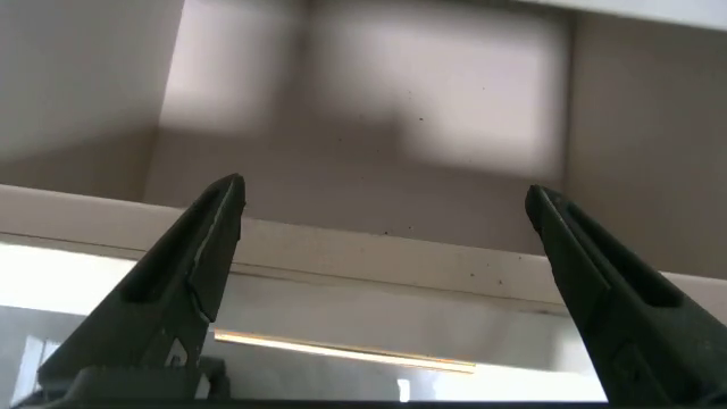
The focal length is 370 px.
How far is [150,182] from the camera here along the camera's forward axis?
293 millimetres

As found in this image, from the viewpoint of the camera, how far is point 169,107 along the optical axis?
0.304m
